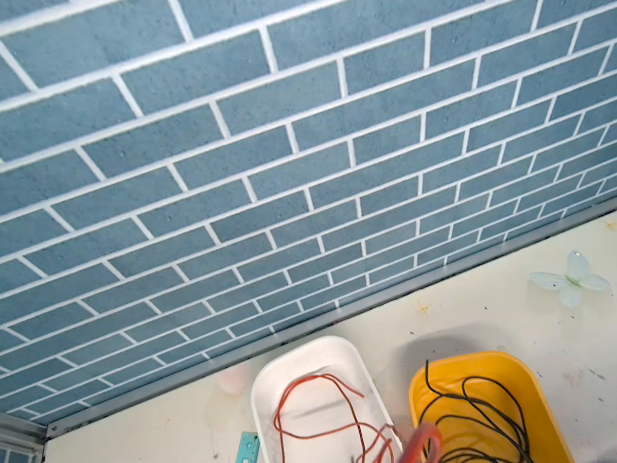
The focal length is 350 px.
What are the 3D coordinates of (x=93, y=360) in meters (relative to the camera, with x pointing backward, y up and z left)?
(-0.545, -0.187, 0.324)

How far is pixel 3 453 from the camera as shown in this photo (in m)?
0.566

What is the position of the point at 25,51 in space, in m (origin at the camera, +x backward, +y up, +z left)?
(-0.299, 0.121, 0.205)

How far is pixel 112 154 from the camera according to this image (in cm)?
35.9

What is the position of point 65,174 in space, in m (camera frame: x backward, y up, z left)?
(-0.361, 0.046, 0.225)

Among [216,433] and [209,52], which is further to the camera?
[216,433]

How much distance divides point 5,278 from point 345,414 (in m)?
0.442

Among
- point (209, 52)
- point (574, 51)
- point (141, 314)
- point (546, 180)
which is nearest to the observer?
point (209, 52)

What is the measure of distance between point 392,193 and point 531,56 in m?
0.214

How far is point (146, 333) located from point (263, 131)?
1.140 ft

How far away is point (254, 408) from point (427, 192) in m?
0.374

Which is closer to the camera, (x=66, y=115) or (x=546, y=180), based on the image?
(x=66, y=115)

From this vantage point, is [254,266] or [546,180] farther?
[546,180]

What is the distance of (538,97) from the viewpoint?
0.442 metres

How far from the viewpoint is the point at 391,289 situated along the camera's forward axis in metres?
0.616

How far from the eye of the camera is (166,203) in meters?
0.406

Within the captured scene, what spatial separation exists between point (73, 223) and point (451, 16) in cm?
43.1

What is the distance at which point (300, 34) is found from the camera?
0.334 metres

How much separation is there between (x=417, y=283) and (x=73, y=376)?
0.577 m

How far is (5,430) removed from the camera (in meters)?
0.559

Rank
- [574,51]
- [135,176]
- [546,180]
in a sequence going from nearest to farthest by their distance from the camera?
[135,176]
[574,51]
[546,180]

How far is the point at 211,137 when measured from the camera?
372 millimetres

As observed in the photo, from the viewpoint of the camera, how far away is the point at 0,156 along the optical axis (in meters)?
0.339
